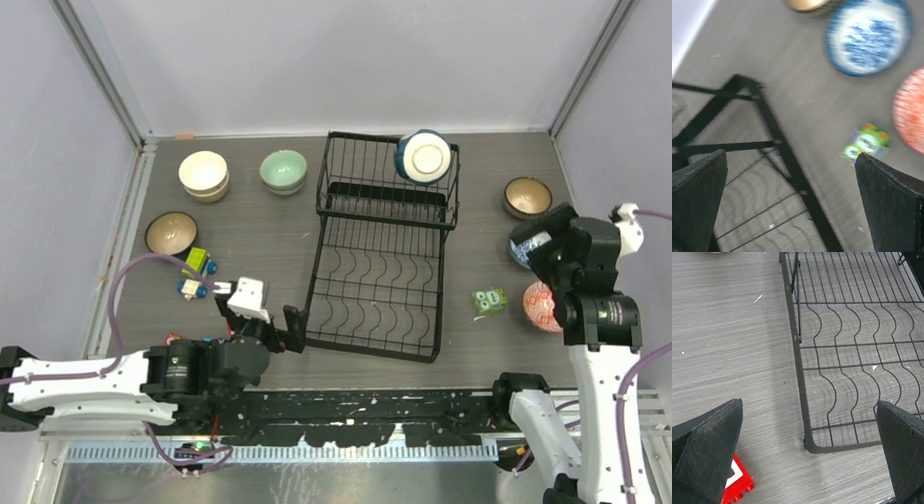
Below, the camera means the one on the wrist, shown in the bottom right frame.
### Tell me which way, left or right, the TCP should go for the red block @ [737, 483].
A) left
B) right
A

